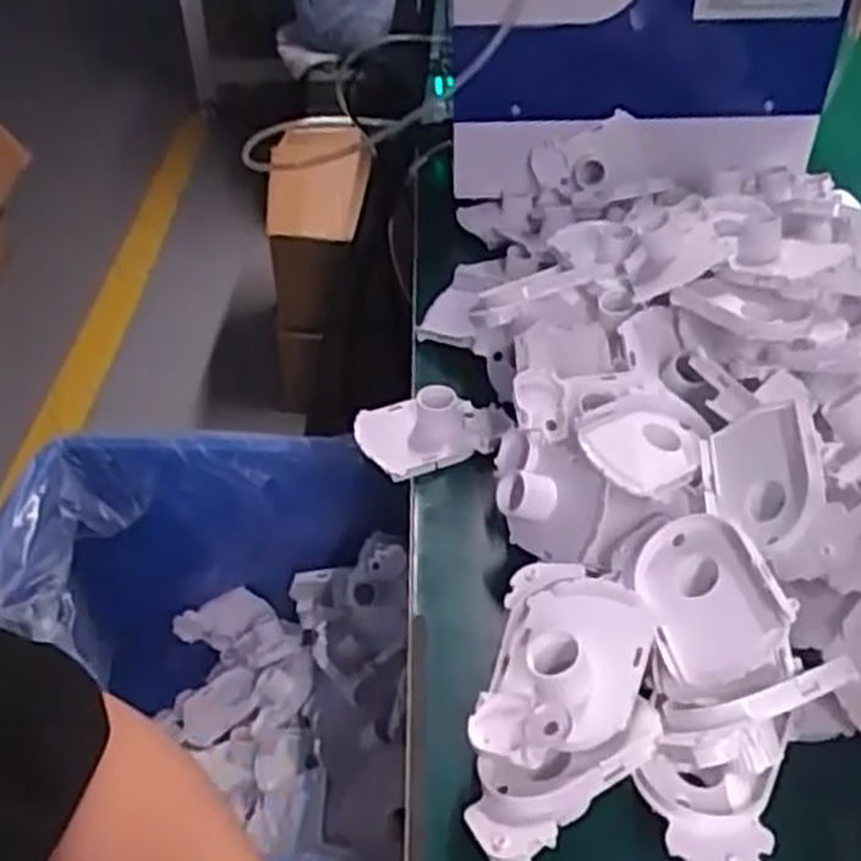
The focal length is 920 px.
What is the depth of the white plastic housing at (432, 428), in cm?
62.9
